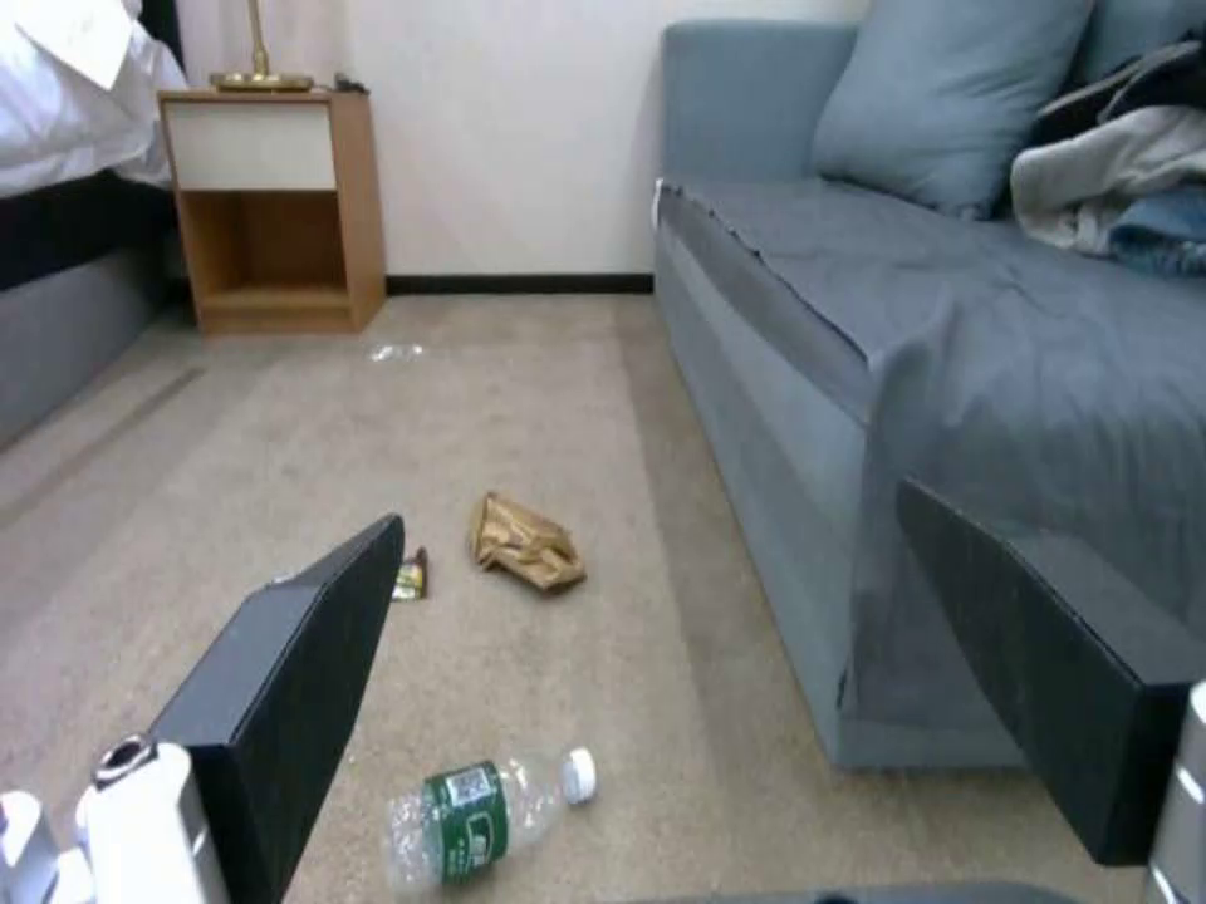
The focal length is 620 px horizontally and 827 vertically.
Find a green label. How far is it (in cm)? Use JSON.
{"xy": [484, 809], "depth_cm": 47.4}
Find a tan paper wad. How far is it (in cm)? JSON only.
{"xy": [523, 545], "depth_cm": 79.2}
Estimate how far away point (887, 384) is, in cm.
42.5
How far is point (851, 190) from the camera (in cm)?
128.7
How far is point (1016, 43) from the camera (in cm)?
102.8
